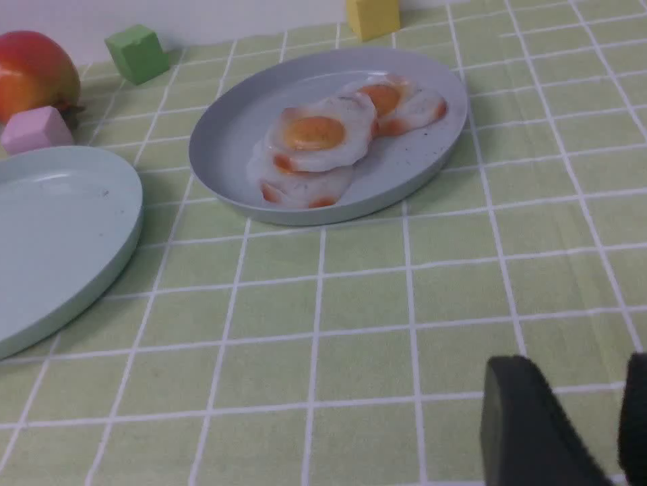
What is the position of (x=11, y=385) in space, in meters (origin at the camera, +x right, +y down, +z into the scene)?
(-0.161, 0.074, 0.319)

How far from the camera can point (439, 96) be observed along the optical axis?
1.374 ft

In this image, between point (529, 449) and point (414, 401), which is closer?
point (529, 449)

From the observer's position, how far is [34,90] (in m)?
0.464

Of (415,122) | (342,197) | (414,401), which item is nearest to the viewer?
(414,401)

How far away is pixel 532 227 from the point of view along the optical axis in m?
0.326

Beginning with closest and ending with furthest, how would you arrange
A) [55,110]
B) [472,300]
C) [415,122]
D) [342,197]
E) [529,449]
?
[529,449] < [472,300] < [342,197] < [415,122] < [55,110]

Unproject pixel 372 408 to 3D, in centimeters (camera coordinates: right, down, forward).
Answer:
(2.1, 7.2, 26.6)

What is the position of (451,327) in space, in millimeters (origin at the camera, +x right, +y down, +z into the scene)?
(61, 40, 289)

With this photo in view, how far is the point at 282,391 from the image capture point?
0.926 ft

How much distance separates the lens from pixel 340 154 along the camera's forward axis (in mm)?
378

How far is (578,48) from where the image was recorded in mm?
443

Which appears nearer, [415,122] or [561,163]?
[561,163]

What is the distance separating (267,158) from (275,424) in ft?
0.603

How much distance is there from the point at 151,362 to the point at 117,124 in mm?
256

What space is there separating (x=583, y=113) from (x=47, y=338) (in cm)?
34.7

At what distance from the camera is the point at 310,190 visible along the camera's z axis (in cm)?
37.3

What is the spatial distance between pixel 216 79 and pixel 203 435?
335 millimetres

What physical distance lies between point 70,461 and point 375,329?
152 millimetres

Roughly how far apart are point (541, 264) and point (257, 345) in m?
0.148

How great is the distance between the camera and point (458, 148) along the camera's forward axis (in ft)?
1.273

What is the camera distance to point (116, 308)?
34.4 cm
